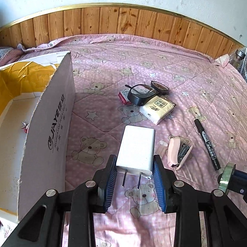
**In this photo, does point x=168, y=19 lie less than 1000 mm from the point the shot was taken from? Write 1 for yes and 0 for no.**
1

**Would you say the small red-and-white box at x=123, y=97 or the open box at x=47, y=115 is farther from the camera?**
the small red-and-white box

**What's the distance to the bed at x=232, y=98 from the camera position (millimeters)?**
around 389 mm

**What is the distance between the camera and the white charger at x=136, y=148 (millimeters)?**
around 123 mm

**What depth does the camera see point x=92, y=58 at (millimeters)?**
around 452 mm

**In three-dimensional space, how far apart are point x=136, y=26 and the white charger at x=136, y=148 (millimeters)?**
around 622 mm

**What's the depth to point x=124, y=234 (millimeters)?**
around 136 mm

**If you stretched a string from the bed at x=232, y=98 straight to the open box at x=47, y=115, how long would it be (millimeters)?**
around 579 mm

